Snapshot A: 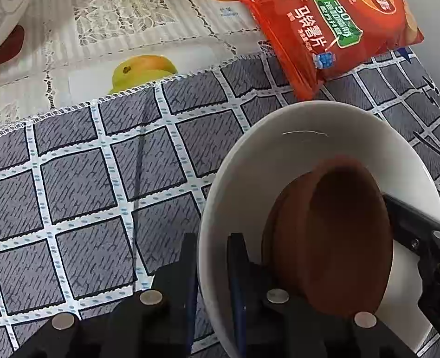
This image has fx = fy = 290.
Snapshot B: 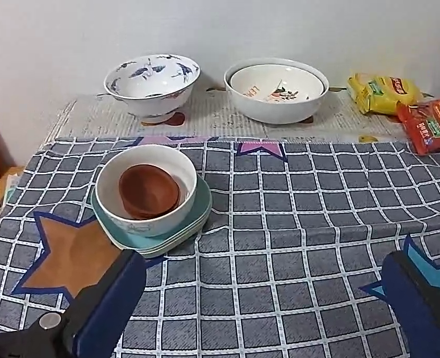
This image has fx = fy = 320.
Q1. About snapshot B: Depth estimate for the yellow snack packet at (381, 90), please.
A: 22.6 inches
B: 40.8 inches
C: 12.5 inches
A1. A

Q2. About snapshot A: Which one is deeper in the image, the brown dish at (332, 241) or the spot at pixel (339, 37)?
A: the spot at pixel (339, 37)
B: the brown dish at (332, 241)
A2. A

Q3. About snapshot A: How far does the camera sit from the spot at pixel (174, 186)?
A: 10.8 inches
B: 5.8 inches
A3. B

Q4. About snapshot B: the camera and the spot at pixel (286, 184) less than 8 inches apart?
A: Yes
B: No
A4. B

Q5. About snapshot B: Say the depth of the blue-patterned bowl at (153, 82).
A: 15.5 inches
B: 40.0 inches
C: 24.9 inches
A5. C

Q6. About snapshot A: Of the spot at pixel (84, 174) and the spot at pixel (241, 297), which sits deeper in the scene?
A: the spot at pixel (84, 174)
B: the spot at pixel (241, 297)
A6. A

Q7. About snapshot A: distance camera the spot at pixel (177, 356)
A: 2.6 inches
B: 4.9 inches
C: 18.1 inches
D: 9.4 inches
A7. A

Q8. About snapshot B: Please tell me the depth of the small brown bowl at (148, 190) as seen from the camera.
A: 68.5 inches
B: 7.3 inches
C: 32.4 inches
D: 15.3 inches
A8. D

